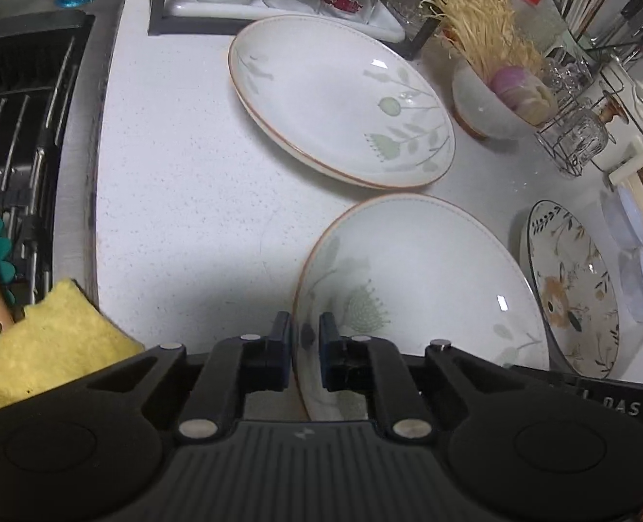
estimated depth of the surface at (9,210) ... 21.2 centimetres
real distance the yellow cloth at (40,345) to the surface at (575,224) ... 46.2 centimetres
camera range to the yellow cloth at (40,345) ... 13.4 centimetres
depth at the surface at (299,339) ... 15.9 centimetres
camera-to-surface at (500,180) distance ... 34.0 centimetres
